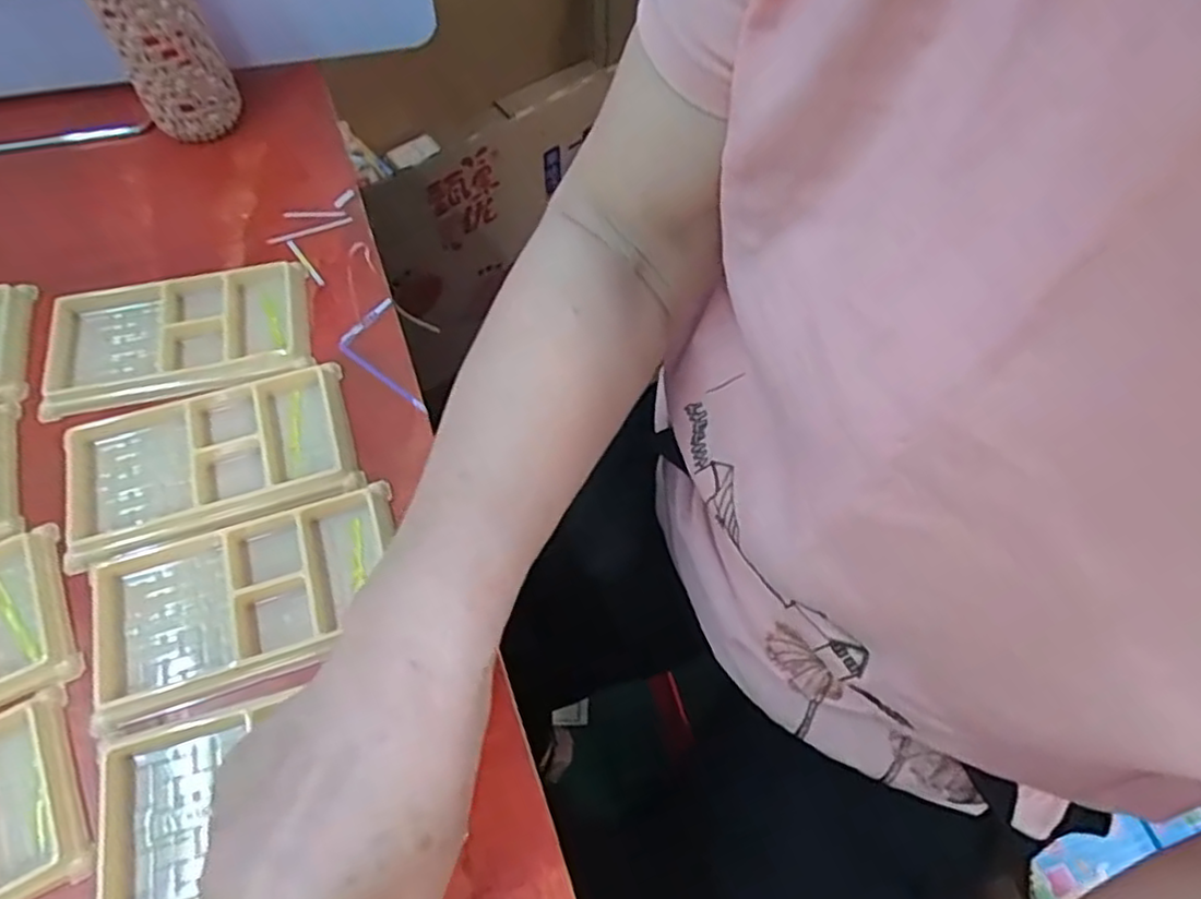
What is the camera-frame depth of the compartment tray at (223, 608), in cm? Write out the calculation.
Edges: (93, 622), (393, 531)
Actual size parallel to the image plane ≈ 14.5 cm
Size in pixels = √((393 − 93)² + (622 − 531)²) = 313 px
Focal length ≈ 730 px
Distance = focal length × actual size / size in pixels = 730 × 14.5 / 313 = 33.8 cm
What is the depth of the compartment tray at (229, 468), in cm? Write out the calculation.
Edges: (65, 503), (350, 428)
Actual size parallel to the image plane ≈ 14.9 cm
Size in pixels = √((350 − 65)² + (503 − 428)²) = 295 px
Distance = focal length × actual size / size in pixels = 730 × 14.9 / 295 = 36.9 cm
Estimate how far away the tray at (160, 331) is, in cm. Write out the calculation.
Edges: (44, 364), (310, 310)
Actual size parallel to the image plane ≈ 15.0 cm
Size in pixels = √((310 − 44)² + (364 − 310)²) = 271 px
Distance = focal length × actual size / size in pixels = 730 × 15.0 / 271 = 40.4 cm
